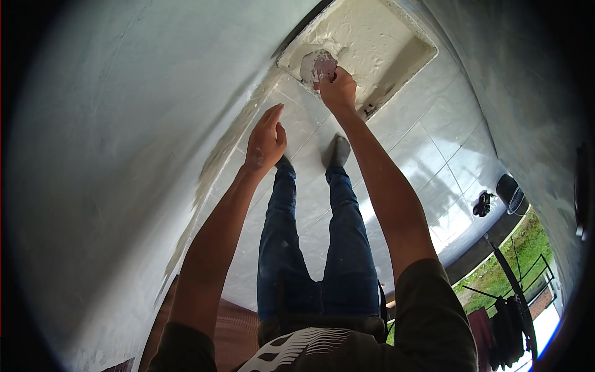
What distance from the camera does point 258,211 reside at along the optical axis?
1.281 m

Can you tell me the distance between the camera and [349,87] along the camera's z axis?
0.316 metres

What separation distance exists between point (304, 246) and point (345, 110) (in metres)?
1.269

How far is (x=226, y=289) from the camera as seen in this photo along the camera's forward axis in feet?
6.726

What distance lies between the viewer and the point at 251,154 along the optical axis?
1.202 ft

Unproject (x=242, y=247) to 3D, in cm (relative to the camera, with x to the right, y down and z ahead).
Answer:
(-45.3, 46.5, 147.5)

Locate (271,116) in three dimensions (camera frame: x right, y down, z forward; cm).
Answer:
(-5.2, -15.0, 36.1)

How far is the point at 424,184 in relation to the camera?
43.84 inches

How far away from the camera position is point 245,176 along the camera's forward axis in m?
0.341

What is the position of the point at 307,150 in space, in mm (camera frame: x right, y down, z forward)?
(60, -220, 1036)

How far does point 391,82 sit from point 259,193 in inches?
38.97

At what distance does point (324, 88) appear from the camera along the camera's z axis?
0.324m

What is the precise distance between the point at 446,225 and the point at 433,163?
165.1cm

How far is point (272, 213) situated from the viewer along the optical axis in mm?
682

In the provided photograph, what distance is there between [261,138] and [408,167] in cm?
104.4

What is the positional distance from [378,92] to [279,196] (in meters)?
0.550

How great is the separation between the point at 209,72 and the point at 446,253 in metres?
2.247

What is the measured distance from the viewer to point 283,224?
64.4cm
